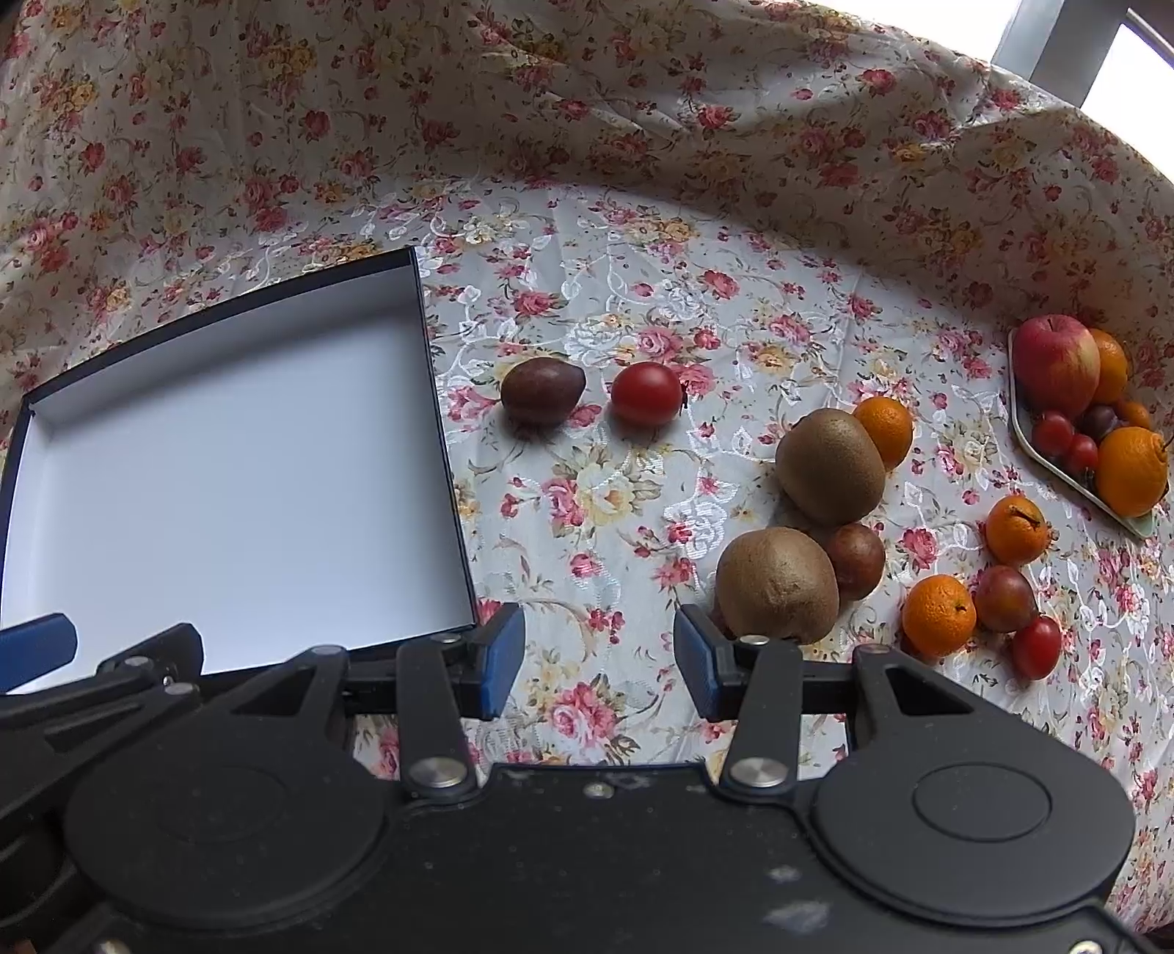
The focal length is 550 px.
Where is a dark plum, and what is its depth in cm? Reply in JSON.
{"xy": [544, 391], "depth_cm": 26.2}
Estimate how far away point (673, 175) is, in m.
0.39
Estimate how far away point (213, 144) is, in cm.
30.2
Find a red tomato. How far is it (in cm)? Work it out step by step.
Location: (648, 395)
Opposite edges: (610, 394), (683, 394)
Apparent size = 683 − 610 = 73 px
True size ≈ 3.7 cm
Depth = focal length × true size ÷ apparent size = 550 × 3.7 ÷ 73 = 27.9 cm
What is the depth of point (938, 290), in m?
0.37
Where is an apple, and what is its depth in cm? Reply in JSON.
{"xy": [1057, 364], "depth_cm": 27.5}
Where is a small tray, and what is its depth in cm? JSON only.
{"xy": [1024, 434], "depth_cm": 30.7}
